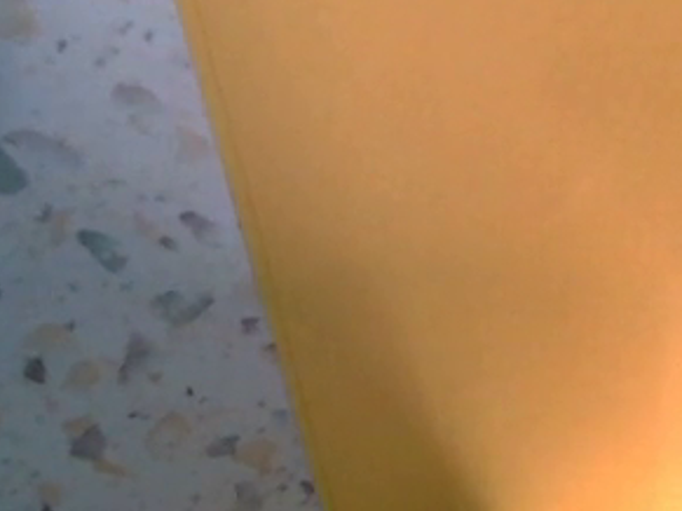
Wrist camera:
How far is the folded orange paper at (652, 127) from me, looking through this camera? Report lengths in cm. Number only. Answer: 8.6
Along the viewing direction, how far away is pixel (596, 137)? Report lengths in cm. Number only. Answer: 8.3
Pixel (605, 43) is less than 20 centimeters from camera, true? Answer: Yes
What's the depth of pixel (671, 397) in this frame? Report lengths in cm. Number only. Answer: 9.6
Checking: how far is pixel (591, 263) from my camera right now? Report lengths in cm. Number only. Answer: 8.7
